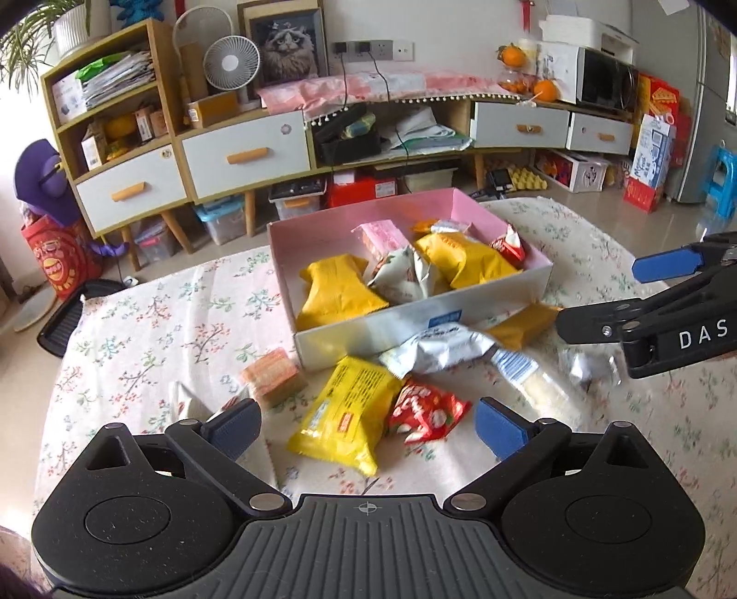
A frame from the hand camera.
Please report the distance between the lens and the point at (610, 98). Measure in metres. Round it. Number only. 0.97
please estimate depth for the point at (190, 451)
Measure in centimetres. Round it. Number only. 7
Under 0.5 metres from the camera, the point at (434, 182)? No.
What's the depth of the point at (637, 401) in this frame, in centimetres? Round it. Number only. 22
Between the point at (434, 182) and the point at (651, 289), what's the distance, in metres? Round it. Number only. 0.94
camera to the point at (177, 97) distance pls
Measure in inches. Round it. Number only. 30
